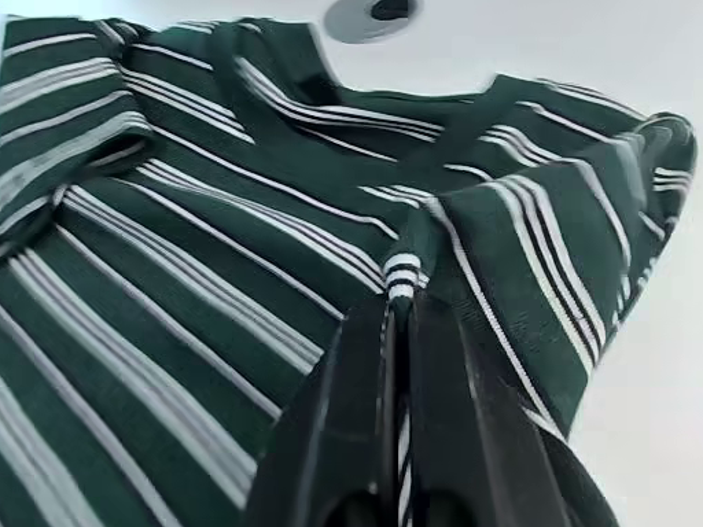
Which of the surface at (106, 146) and the surface at (199, 463) is at the front, depth-wise? the surface at (199, 463)
How much further from the lens than the surface at (291, 205) is the surface at (162, 124)? approx. 5.2cm
How far from the surface at (106, 146) is the surface at (199, 463)? approx. 16.3cm
Find the depth of the surface at (217, 126). approx. 21.8cm
What's the distance to the surface at (357, 367) from the camera position? approx. 6.6cm
Has the surface at (375, 317) got more than 11cm of space between it and the camera? Write 1 for yes and 0 for no. 0
The surface at (375, 317) from the surface at (357, 367), distance? approx. 1.5cm
Quick check: how far is the surface at (162, 124) from the surface at (217, 126)? approx. 3.2cm
